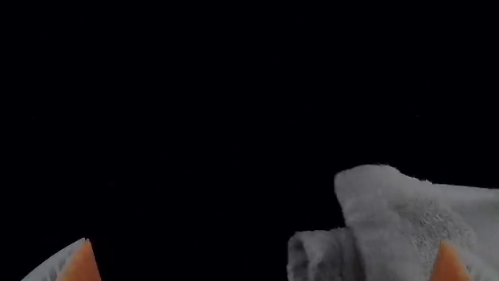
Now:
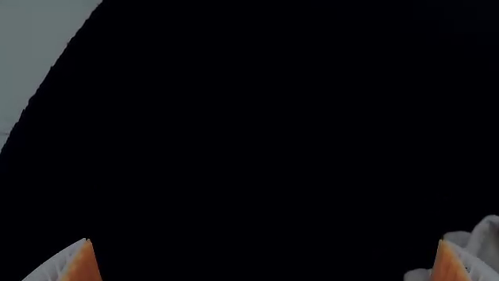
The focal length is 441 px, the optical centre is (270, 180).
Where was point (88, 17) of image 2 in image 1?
out of view
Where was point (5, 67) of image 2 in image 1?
out of view
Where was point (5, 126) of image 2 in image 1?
out of view
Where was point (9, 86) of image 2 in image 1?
out of view
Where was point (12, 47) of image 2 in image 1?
out of view
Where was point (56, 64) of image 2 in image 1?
out of view
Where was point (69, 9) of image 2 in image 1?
out of view
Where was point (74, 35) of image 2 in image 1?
out of view
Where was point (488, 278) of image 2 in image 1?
on the gripper
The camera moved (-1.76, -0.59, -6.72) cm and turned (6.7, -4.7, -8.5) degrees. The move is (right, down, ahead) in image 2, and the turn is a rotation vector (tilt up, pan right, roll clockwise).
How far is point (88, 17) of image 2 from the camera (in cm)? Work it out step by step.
Match in image 1: out of view, so can't triangulate
Depth ≈ 39.2 cm
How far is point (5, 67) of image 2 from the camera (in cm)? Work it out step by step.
Match in image 1: out of view, so can't triangulate
Depth ≈ 33.4 cm
